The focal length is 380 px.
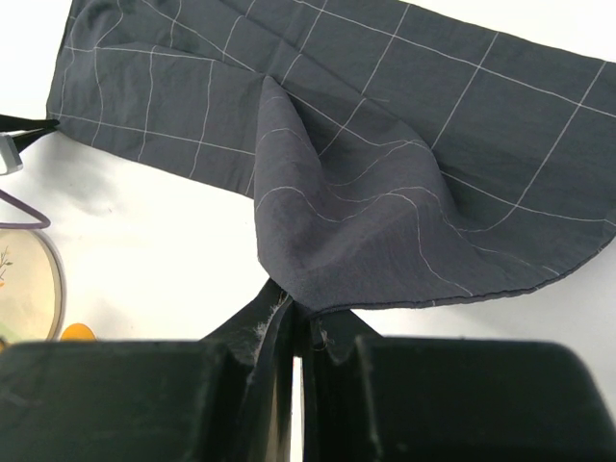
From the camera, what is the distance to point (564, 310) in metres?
0.303

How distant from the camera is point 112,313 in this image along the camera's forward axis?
1.595 feet

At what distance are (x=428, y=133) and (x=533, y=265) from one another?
0.145 m

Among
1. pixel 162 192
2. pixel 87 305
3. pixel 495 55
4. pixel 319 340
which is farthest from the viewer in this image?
pixel 87 305

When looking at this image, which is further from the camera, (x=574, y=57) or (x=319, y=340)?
(x=574, y=57)

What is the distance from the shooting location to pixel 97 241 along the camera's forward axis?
50.2cm

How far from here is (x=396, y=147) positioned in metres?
0.347

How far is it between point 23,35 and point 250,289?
555 mm

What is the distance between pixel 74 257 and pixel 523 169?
0.549 metres

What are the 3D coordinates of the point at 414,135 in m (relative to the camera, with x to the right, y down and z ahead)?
(0.100, -0.086, 0.348)

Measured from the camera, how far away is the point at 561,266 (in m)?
0.290

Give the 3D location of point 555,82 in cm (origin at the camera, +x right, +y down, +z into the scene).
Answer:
(21.0, -12.2, 31.4)

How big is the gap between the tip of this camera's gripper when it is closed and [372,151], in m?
0.239

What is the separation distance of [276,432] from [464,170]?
32.2 centimetres

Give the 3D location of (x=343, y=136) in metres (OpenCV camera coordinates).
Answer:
(0.038, -0.092, 0.377)

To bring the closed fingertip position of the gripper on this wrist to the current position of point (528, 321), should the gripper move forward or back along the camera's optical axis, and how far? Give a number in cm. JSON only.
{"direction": "forward", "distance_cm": 16.2}

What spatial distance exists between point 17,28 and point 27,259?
365mm

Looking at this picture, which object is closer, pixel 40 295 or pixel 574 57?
pixel 574 57

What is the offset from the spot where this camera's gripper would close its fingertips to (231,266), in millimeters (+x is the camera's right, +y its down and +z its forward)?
(-80, 24, 274)

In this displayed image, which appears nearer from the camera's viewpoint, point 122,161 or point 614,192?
point 614,192

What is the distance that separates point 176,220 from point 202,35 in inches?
8.96

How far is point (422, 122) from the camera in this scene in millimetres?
354

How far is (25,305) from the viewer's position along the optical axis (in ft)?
1.778

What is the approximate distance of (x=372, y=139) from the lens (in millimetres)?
365

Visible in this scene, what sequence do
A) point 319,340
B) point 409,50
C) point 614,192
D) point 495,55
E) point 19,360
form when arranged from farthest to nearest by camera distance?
point 409,50
point 495,55
point 614,192
point 319,340
point 19,360

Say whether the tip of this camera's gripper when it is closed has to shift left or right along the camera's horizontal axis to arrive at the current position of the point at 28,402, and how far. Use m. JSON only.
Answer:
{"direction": "left", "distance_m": 0.019}

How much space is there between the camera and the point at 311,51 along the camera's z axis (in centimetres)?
40.0
